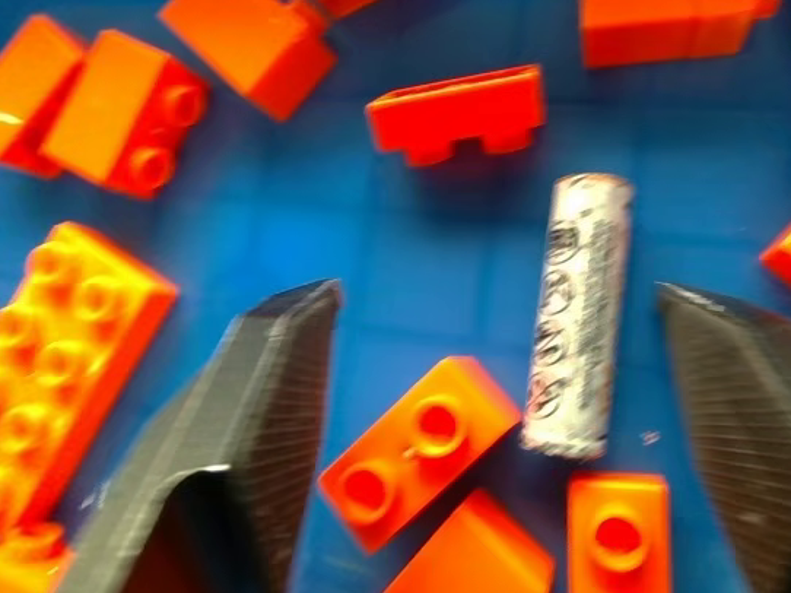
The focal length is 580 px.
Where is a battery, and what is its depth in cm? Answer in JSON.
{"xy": [566, 414], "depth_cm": 9.5}
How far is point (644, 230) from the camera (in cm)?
10.9
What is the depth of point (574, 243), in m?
0.10
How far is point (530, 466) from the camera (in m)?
0.11
